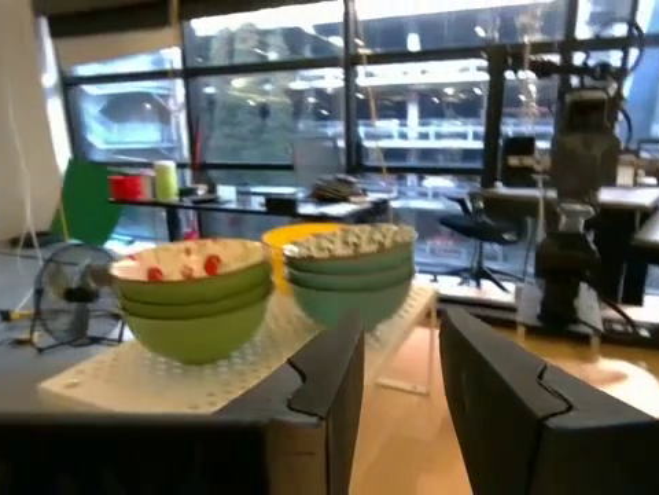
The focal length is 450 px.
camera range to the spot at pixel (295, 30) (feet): 11.9
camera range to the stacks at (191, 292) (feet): 1.0
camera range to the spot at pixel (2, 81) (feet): 14.4
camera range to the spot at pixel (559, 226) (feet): 2.1
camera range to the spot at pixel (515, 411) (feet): 0.2
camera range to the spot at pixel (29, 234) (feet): 15.6
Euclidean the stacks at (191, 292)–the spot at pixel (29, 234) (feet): 17.5
